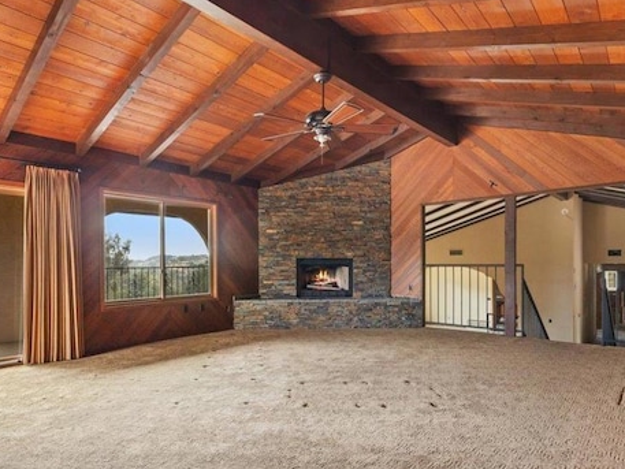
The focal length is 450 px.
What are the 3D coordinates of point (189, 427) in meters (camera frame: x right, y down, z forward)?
(-0.82, 1.28, 2.91)

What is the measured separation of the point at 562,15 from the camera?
10.9 feet

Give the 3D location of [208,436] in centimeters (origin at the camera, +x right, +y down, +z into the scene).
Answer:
(-66, 128, 276)

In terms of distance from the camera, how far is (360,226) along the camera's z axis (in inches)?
302

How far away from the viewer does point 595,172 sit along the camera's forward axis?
19.2ft

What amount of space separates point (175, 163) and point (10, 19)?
325 centimetres

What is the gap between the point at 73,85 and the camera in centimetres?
425

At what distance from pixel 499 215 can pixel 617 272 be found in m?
3.23

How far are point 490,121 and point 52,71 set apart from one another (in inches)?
212

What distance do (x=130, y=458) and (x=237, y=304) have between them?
15.7ft

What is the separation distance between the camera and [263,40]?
349 cm

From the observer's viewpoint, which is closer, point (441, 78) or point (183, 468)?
point (183, 468)

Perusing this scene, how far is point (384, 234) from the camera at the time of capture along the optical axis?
764 centimetres

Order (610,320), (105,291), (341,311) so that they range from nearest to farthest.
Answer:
(105,291) → (341,311) → (610,320)

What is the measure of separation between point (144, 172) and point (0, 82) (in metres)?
2.32

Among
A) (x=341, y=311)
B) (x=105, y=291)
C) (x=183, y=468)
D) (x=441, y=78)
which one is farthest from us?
(x=341, y=311)

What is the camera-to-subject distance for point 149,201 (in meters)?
6.42

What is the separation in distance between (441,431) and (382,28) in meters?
3.24

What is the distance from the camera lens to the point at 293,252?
7616 mm

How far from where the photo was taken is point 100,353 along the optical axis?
5406mm

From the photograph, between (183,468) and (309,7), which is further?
(309,7)

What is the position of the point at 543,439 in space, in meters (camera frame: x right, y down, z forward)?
(1.40, 1.25, 2.77)

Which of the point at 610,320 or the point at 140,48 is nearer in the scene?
the point at 140,48
